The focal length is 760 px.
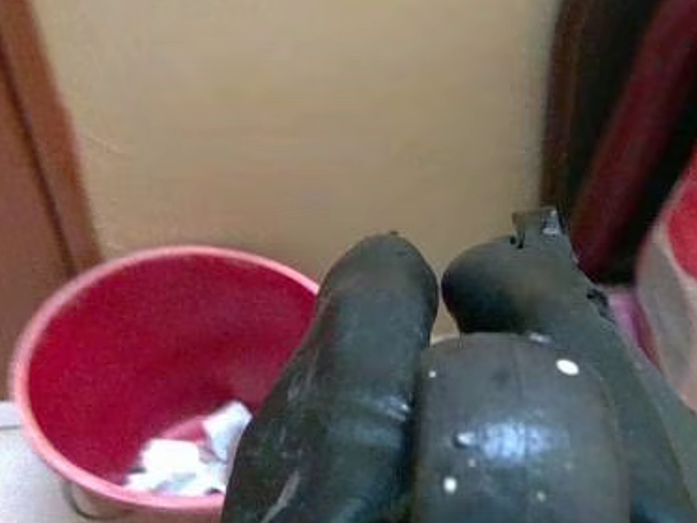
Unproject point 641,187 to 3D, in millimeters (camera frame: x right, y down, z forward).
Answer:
(238, -60, 599)

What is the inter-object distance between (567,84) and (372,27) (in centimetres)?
16.9

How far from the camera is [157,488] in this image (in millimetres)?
846

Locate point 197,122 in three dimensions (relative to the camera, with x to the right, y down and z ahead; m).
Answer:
(-0.134, -0.125, 0.678)

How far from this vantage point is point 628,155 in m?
0.583

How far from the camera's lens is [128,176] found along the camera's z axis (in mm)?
721

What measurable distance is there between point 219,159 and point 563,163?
315 mm

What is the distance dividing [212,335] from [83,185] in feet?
0.708

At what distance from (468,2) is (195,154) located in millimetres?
282

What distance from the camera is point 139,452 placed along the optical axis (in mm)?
872

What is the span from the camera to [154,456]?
87.5 cm

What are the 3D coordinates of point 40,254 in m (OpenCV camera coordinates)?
(-0.309, -0.008, 0.783)

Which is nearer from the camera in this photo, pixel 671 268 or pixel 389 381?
pixel 389 381

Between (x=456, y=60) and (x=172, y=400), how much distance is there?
502mm

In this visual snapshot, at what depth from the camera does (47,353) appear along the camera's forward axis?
72.7cm

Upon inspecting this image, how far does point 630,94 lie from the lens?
562 millimetres

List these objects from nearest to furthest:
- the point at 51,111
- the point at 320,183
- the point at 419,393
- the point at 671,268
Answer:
the point at 419,393 → the point at 671,268 → the point at 51,111 → the point at 320,183

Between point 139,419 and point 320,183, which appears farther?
point 139,419

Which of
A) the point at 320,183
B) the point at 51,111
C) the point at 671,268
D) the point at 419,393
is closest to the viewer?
the point at 419,393

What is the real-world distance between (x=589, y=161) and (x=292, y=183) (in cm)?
27.9

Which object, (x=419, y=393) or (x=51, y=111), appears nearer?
(x=419, y=393)

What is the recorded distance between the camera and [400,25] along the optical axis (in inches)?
24.20

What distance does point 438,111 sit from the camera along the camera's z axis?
681 mm
